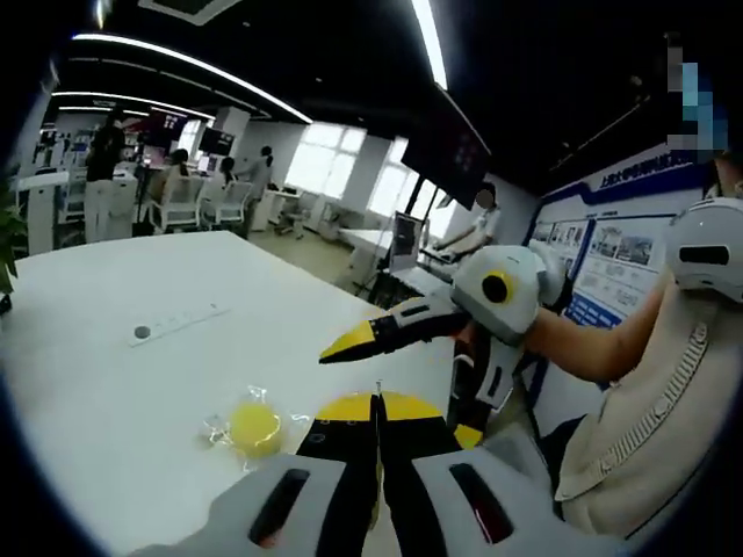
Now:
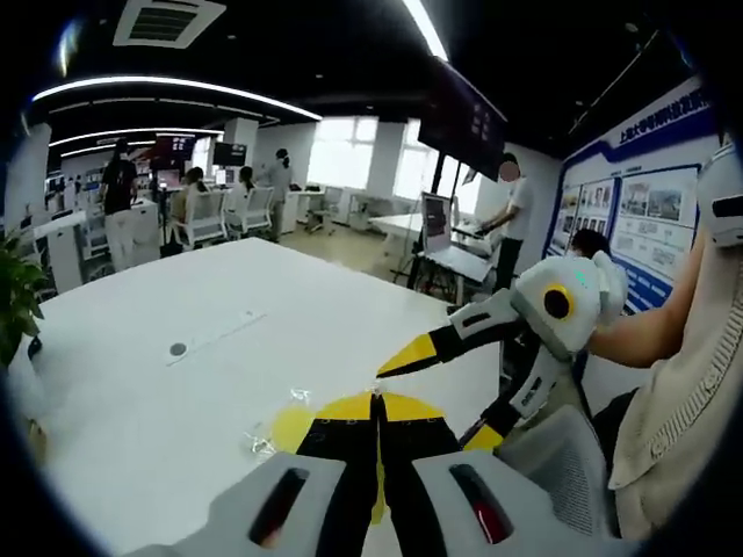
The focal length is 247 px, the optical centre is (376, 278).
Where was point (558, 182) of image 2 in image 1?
[532, 218]
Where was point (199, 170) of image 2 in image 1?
[184, 152]
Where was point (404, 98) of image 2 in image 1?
[396, 115]
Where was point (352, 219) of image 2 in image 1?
[322, 227]
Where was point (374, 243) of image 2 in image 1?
[341, 254]
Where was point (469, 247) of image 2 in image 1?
[434, 270]
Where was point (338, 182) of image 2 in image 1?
[315, 188]
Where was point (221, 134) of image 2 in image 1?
[212, 119]
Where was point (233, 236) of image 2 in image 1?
[205, 226]
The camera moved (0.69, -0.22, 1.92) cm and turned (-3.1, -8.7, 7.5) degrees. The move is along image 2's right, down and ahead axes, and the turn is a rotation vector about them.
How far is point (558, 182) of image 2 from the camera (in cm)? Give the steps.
Same point in image 1: (532, 218)
Lens distortion: too large to triangulate
Depth ≈ 333.6 cm
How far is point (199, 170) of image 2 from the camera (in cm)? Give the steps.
Same point in image 1: (184, 152)
Lens distortion: too large to triangulate
Depth ≈ 193.8 cm
